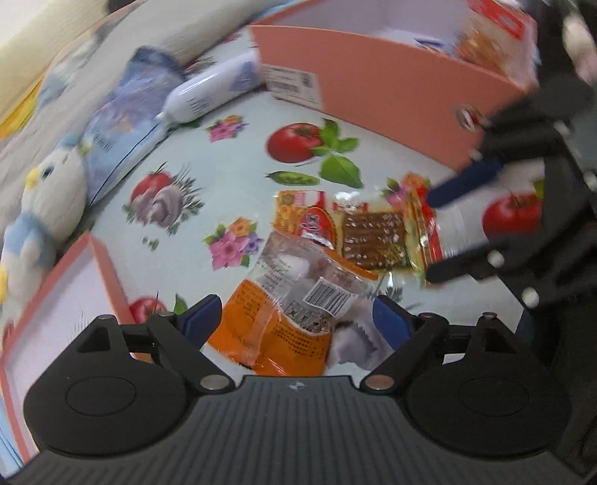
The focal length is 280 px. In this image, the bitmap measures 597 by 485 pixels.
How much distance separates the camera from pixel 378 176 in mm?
263

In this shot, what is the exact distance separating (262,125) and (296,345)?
10.59 inches

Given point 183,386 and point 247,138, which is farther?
point 247,138

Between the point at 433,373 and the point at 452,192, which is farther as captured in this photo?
the point at 452,192

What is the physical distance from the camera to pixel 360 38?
198mm

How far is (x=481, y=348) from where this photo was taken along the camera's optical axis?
6.6 centimetres

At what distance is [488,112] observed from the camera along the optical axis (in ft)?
0.559

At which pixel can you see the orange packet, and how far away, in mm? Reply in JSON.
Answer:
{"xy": [261, 328], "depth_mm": 189}

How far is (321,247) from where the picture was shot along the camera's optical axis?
213 mm

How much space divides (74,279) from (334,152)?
35.4cm

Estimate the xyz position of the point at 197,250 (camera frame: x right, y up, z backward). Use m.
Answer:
(-0.097, -0.016, -0.259)

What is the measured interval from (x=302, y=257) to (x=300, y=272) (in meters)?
0.012

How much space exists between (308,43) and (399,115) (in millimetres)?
120

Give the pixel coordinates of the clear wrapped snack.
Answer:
(310,283)

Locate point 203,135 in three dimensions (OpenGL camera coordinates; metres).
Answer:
(-0.129, 0.134, -0.347)

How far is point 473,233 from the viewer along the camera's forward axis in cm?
21.5

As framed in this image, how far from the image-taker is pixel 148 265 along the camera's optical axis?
0.261m

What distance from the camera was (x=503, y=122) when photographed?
0.428 feet

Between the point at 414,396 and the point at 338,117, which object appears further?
the point at 338,117
